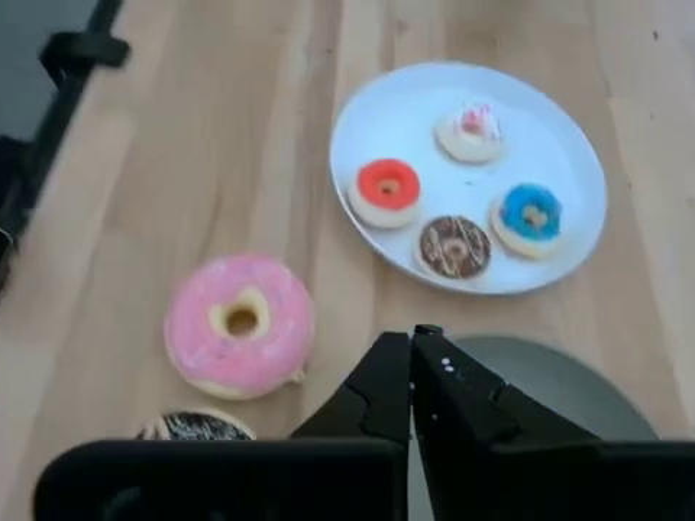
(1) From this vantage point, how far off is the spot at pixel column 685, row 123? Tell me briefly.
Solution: Approximately 38.5 cm.
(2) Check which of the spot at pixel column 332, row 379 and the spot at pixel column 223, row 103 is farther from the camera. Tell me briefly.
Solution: The spot at pixel column 223, row 103 is more distant.
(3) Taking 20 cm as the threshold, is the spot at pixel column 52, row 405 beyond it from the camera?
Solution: yes
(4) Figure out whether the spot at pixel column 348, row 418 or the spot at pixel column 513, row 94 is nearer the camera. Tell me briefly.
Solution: The spot at pixel column 348, row 418 is closer to the camera.
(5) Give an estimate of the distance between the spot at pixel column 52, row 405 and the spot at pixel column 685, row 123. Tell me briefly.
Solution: Close to 50.0 cm.
